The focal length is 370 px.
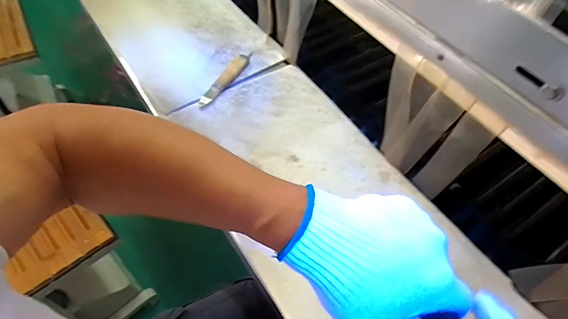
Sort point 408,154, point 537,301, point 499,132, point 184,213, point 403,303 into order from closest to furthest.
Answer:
1. point 403,303
2. point 184,213
3. point 499,132
4. point 537,301
5. point 408,154

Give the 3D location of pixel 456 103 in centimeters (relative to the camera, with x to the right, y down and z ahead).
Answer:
(22.9, -7.4, 49.6)

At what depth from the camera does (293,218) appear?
0.867ft

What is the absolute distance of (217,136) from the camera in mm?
696

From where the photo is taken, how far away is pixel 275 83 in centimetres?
79.0

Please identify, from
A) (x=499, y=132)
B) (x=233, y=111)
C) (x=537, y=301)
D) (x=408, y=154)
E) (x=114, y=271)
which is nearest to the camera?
(x=499, y=132)

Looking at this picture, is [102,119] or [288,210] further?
[102,119]

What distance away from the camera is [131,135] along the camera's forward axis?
28.3cm

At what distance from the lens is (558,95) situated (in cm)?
38.7

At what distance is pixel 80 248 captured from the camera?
0.839 meters

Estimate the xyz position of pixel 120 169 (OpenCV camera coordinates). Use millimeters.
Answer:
(-125, 8, 287)

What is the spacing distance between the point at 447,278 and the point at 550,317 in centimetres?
39.6

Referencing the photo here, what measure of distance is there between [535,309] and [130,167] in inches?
22.27

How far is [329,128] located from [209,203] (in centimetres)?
47.6

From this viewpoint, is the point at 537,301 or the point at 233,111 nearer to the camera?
the point at 537,301

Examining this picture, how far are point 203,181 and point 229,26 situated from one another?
715 millimetres

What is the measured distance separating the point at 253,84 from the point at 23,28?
1161mm

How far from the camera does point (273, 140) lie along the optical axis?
0.689 meters

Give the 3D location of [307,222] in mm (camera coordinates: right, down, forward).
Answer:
(16, 44, 261)

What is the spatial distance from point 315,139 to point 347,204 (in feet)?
1.378

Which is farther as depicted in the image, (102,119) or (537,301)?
(537,301)

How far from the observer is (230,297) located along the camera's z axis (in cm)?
68.2

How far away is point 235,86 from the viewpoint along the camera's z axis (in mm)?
775
